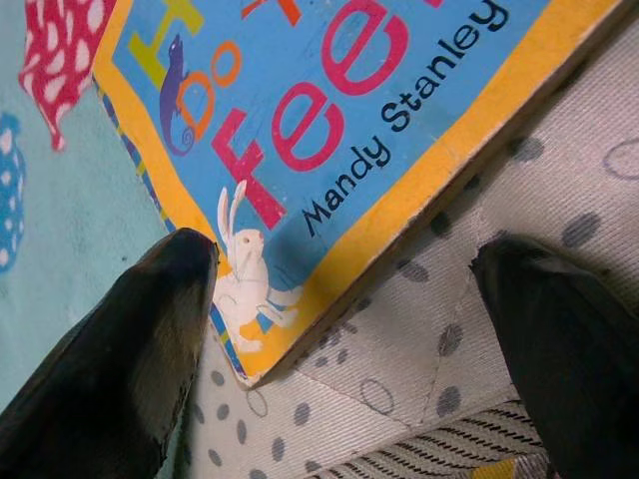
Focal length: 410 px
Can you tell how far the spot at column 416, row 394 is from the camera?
10.3 centimeters

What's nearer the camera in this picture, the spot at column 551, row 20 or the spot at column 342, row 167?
the spot at column 551, row 20

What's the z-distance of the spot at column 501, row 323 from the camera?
8.6 centimeters

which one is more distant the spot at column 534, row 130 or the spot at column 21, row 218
the spot at column 21, row 218

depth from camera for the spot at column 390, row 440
10.7 centimeters

